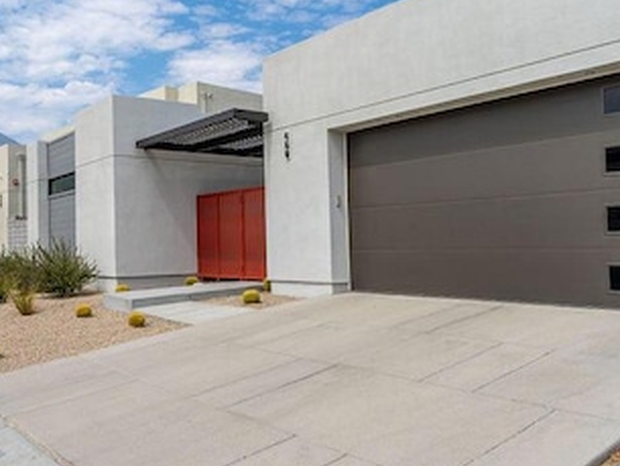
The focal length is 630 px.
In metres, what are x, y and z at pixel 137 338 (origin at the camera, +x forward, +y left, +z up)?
(9.48, 2.70, -1.65)

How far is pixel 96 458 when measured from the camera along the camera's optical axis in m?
4.90

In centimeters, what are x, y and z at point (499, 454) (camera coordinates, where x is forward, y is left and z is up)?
(456, -126, -152)

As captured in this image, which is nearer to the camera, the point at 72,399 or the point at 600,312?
the point at 72,399

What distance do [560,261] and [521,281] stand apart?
2.08 feet

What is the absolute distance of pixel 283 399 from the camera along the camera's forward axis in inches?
239

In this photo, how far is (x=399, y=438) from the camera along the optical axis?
4.95 metres

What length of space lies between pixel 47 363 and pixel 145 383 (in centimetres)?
215

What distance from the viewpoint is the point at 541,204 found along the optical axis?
9416 millimetres

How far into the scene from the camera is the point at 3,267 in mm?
15860

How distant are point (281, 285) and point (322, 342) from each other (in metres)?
4.56

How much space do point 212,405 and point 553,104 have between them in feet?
20.9

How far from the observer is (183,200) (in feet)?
56.0

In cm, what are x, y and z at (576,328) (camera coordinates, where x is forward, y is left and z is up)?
(785, -303, -111)

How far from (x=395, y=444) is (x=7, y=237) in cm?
2113

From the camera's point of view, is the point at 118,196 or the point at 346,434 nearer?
the point at 346,434

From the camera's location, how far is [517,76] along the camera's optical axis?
30.4ft

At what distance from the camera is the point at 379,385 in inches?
247

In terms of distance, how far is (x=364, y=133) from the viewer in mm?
11742

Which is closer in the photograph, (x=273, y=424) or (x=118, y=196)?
(x=273, y=424)

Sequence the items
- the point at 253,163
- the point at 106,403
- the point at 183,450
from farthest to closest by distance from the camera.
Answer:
1. the point at 253,163
2. the point at 106,403
3. the point at 183,450

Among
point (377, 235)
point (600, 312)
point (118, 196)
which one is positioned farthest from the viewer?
point (118, 196)

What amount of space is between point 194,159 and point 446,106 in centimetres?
888
